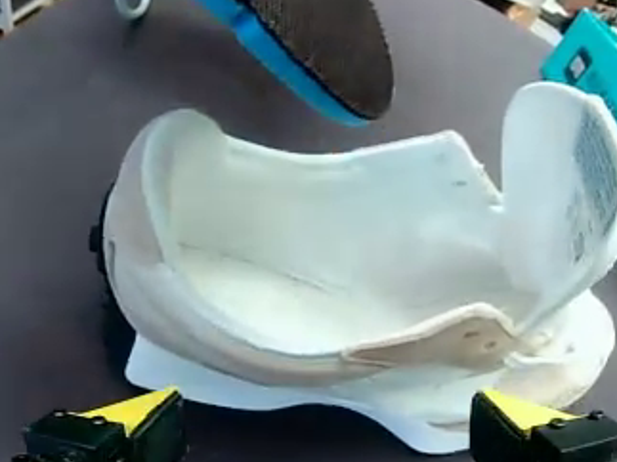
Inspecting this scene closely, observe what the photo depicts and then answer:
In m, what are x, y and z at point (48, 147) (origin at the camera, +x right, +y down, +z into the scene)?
(-0.182, -0.060, 0.235)

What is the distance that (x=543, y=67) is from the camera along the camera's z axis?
53.8cm

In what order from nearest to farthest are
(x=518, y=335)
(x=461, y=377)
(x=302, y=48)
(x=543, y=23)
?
(x=302, y=48) < (x=518, y=335) < (x=461, y=377) < (x=543, y=23)

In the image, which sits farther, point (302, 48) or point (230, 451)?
point (230, 451)

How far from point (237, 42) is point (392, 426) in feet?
1.127

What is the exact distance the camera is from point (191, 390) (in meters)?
0.167

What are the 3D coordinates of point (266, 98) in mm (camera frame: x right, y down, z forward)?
(-34, -107, 312)

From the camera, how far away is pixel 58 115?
252 millimetres

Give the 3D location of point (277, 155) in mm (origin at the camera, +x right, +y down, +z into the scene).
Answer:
(-12, -30, 157)

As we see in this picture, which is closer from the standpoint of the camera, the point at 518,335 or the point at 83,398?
the point at 518,335

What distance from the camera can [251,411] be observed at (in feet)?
0.593

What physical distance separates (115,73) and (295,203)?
0.231m

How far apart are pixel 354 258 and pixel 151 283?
97 mm

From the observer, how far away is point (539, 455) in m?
0.063

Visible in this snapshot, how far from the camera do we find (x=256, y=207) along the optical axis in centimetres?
16.7

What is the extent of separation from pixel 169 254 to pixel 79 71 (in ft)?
0.903

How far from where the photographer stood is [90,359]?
0.173 m

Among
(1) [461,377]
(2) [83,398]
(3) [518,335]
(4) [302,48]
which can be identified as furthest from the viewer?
(2) [83,398]

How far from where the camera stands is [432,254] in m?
0.173

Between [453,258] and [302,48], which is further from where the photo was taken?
[453,258]

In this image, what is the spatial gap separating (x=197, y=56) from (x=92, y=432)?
1.081 feet

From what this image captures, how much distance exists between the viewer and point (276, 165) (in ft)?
0.520

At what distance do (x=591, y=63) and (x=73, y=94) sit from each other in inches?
23.07
